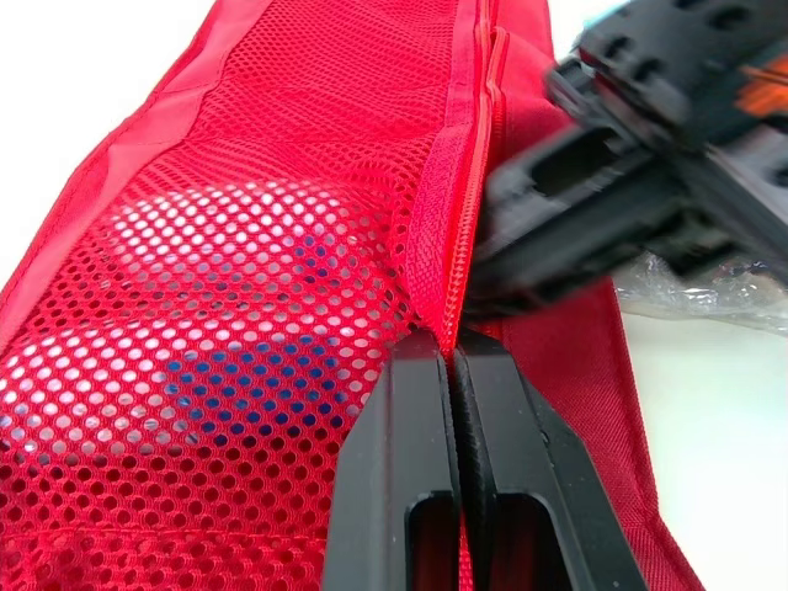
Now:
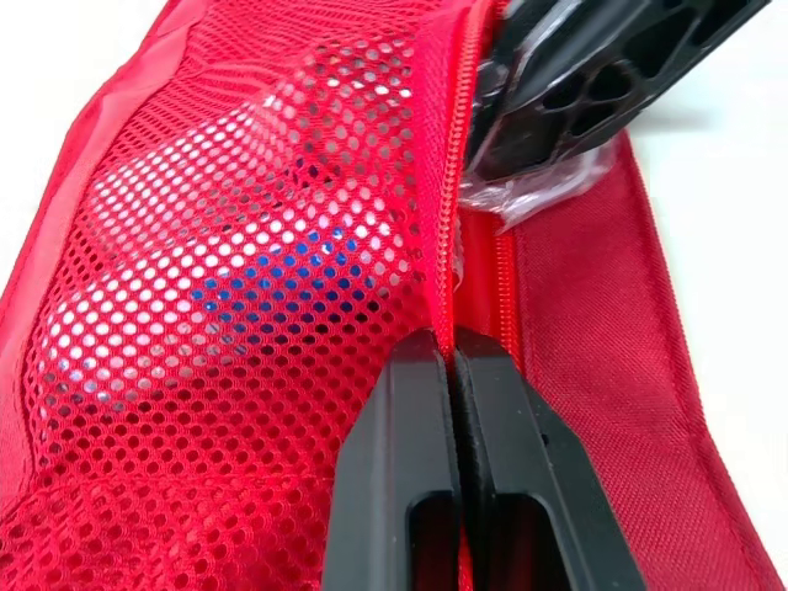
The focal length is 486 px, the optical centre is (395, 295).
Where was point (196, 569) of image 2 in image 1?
out of view
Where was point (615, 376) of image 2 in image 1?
hidden
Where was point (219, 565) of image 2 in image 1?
out of view
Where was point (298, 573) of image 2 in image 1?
out of view
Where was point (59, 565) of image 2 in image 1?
out of view
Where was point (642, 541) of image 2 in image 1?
out of view
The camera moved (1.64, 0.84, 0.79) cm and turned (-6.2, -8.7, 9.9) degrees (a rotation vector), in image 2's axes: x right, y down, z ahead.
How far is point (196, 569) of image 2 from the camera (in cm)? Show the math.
Same point in image 1: out of view, so can't triangulate
Depth ≈ 8.9 cm
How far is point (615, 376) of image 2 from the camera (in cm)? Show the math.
Same point in image 1: hidden, so can't triangulate
Depth ≈ 10.4 cm
